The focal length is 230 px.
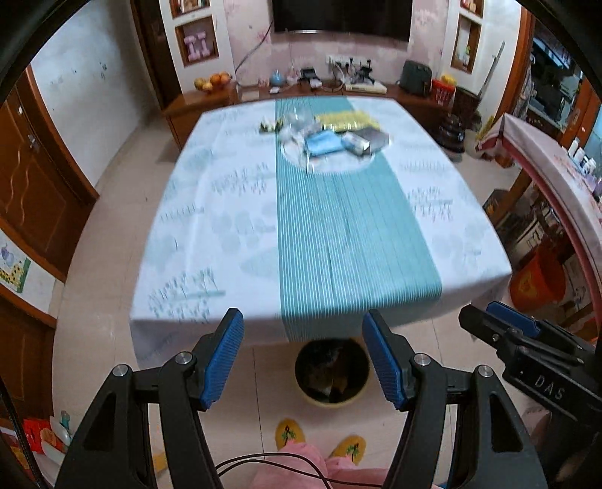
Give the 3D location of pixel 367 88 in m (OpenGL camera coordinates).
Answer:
(0.490, 1.215, -1.330)

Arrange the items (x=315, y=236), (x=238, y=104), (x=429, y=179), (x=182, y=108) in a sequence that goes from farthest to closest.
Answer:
(x=238, y=104), (x=182, y=108), (x=429, y=179), (x=315, y=236)

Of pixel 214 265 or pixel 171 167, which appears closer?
pixel 214 265

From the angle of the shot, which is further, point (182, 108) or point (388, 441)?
point (182, 108)

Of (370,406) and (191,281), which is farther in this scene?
(370,406)

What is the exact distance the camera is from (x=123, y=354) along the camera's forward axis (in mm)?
812

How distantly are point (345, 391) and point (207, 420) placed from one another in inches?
22.16

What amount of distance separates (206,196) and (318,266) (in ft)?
0.81

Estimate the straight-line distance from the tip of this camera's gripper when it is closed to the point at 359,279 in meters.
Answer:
0.19

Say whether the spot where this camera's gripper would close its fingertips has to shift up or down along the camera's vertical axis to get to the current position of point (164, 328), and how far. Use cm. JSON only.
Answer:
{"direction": "down", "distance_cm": 7.5}

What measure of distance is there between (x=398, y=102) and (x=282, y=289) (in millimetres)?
1768

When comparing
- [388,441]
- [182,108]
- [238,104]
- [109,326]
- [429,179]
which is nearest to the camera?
[429,179]

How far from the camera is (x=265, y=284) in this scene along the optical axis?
30.2 cm

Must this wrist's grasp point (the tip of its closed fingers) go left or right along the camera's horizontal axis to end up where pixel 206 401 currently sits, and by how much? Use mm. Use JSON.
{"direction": "left", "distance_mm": 30}

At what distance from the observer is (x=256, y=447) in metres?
0.65

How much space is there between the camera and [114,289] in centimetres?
100.0

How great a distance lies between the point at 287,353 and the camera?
0.85m

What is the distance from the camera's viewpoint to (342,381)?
0.70 m

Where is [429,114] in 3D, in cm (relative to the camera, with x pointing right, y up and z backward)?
(105.7, 114.7, -142.9)

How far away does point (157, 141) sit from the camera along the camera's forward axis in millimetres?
1820

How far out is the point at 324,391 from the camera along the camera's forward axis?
2.263 feet

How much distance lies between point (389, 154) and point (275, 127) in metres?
0.27

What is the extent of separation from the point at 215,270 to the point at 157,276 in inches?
4.08

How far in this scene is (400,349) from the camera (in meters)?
0.08

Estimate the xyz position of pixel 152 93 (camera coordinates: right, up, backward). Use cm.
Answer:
(-203.5, 223.4, -212.2)

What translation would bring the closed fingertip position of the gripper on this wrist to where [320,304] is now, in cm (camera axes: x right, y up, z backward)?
(2.5, -2.8, -15.5)
